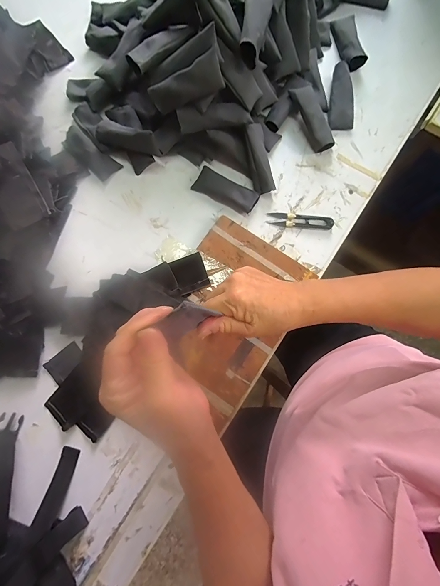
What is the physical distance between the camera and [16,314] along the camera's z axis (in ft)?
1.37

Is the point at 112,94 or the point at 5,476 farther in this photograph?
the point at 112,94

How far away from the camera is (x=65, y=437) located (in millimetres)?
414

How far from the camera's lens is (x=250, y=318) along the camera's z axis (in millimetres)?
275

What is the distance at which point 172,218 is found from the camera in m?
0.47

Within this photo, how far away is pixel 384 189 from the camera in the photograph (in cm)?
87.9

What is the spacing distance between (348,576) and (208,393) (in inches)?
9.40

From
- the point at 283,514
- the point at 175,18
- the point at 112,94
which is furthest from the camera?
the point at 112,94

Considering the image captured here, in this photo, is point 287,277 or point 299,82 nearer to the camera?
point 287,277

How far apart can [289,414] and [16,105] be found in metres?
0.66

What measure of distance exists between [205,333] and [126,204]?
29.9cm

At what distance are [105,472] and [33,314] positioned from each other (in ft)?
0.81

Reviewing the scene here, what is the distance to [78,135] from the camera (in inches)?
18.45

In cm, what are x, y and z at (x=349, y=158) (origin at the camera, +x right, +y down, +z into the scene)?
(21.5, -22.4, 48.6)

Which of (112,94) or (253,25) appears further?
(112,94)

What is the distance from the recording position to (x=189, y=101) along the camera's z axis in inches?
16.15

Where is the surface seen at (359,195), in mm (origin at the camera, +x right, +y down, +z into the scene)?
(226, -158, 473)

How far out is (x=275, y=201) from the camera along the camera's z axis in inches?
18.63

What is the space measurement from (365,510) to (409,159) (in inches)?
31.81

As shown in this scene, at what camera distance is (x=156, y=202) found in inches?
18.72

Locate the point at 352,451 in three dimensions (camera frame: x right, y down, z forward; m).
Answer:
(0.122, 0.147, 0.270)

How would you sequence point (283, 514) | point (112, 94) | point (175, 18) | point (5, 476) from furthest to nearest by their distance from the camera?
point (112, 94), point (175, 18), point (5, 476), point (283, 514)

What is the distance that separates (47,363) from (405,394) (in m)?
0.45
